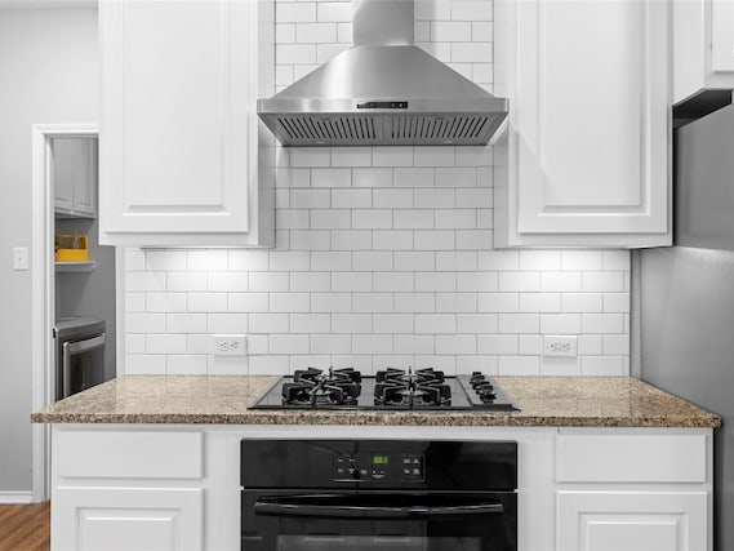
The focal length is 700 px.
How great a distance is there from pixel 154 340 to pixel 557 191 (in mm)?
1553

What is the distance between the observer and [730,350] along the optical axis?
182 cm

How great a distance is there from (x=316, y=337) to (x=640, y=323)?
1.18 meters

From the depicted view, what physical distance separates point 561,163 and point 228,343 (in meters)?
1.34

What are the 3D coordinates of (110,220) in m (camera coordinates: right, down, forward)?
(-0.84, -0.18, 2.28)

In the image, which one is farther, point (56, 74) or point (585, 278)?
point (56, 74)

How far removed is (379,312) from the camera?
2599 mm

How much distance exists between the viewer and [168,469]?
195 cm

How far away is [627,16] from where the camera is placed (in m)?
2.18

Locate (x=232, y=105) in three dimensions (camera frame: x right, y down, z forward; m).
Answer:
(-0.43, -0.55, 2.26)

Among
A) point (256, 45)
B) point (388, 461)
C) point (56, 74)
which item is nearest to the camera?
point (388, 461)

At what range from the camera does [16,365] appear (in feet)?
12.9

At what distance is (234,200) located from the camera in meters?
2.25

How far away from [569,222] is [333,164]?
2.94 ft

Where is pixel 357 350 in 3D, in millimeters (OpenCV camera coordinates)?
(-34, 279, 2604)

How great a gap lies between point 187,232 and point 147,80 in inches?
20.0

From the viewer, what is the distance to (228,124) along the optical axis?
2254 mm

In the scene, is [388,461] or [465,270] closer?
[388,461]

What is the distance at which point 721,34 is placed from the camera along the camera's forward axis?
2026 mm

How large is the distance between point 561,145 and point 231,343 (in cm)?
136

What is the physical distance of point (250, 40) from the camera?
2.27 meters

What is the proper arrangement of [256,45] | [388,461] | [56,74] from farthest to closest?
[56,74], [256,45], [388,461]

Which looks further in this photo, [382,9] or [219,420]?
[382,9]
